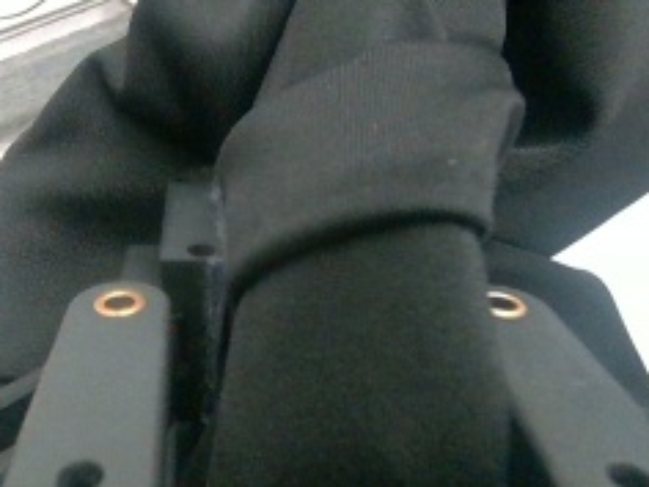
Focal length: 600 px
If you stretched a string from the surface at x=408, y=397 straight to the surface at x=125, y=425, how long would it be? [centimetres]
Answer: Measured point to point, the surface at x=408, y=397 and the surface at x=125, y=425 are 3 cm apart.
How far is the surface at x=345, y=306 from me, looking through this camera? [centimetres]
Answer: The z-distance from the camera to the surface at x=345, y=306 is 7 cm.
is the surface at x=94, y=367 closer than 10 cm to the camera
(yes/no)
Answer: Yes.
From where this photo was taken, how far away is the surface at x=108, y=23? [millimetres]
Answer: From the lens, the surface at x=108, y=23 is about 1827 mm away.
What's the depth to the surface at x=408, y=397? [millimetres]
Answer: The distance from the camera to the surface at x=408, y=397 is 63 mm.
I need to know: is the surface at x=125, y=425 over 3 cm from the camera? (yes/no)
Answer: Yes.
